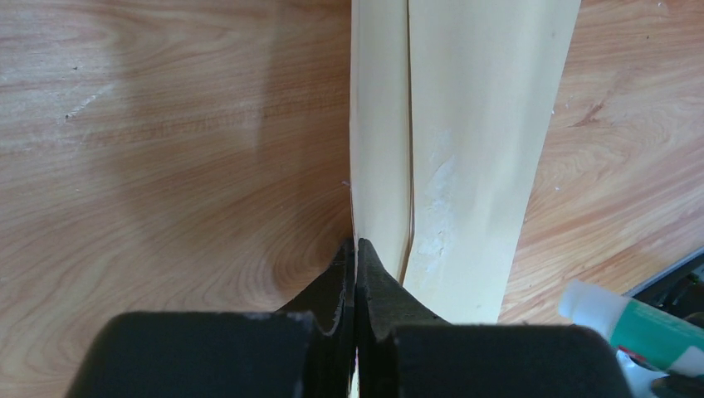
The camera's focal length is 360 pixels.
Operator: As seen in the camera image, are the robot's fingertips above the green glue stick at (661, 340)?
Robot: yes
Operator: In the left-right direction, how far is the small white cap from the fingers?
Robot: 0.090m to the right
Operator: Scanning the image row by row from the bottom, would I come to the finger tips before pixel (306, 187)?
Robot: yes
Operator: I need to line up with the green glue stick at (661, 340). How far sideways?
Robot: 0.102m to the right
